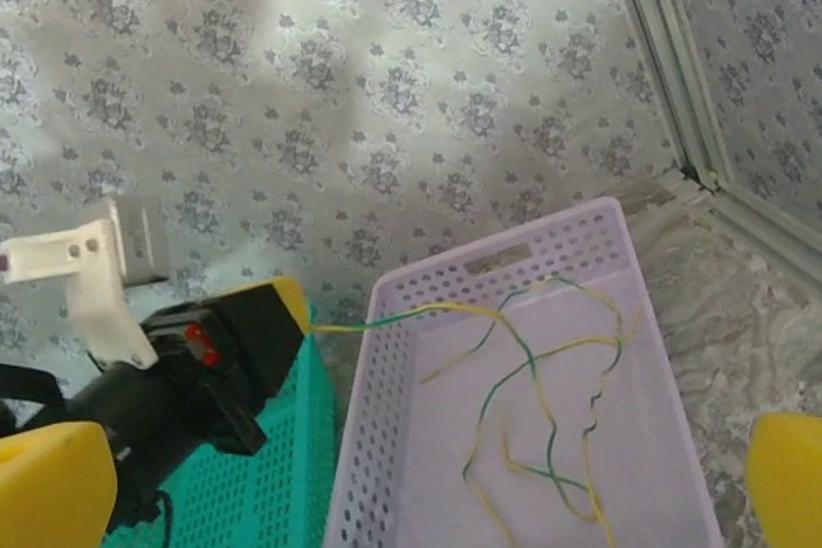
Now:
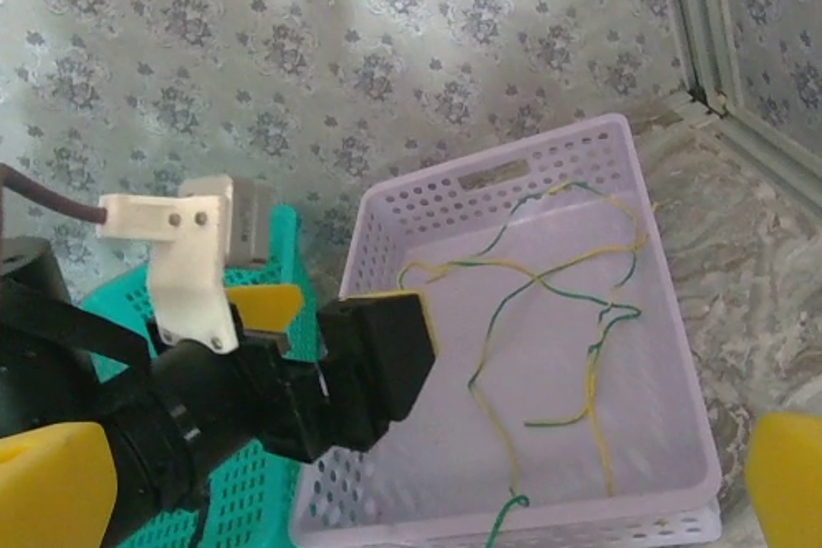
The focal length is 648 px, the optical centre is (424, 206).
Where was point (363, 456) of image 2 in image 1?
[381, 543]
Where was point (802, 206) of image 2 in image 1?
[794, 276]
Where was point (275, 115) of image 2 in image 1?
[289, 212]
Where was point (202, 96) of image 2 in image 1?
[221, 198]
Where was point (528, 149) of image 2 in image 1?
[529, 234]
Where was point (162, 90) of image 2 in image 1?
[184, 194]
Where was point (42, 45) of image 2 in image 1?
[75, 159]
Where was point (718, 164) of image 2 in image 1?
[711, 239]
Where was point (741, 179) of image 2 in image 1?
[734, 253]
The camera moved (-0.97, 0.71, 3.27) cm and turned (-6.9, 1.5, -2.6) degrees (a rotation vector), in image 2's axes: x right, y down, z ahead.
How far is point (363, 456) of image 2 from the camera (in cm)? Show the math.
Same point in image 1: (381, 543)
Lens distortion: small
Without the rotation = (381, 543) rotated by (6.9, -1.5, 2.6) degrees = (354, 447)
Parallax in x = 354 - 363 = -9 px, too small to triangulate
Depth ~ 49.1 cm
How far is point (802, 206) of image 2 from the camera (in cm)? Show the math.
Same point in image 1: (794, 276)
Lens distortion: small
Without the rotation = (794, 276) rotated by (6.9, -1.5, 2.6) degrees = (768, 213)
Parallax in x = 768 - 802 = -34 px
Pixels from centre = 768 - 424 = 344 px
Depth = (focal length * move right - pixels from centre * move ahead) / parallax = (648 * (-0.97) - 344 * 3.27) / (-34) = (-628.56 - 1124.88) / (-34) = -1753.44 / (-34) = 51.6 cm
